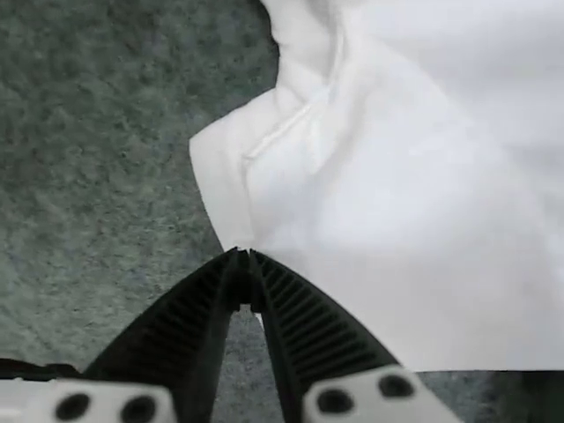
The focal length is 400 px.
Prompt: Which is farther from the spot the photo was taken from, the spot at (79, 400) or the spot at (319, 324)?
Response: the spot at (319, 324)

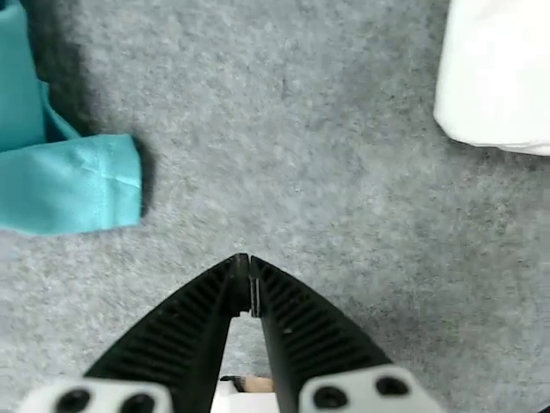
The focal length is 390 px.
Prompt: Which is farther from the spot the photo was taken from, the spot at (341, 218) or the spot at (223, 376)?
Response: the spot at (223, 376)

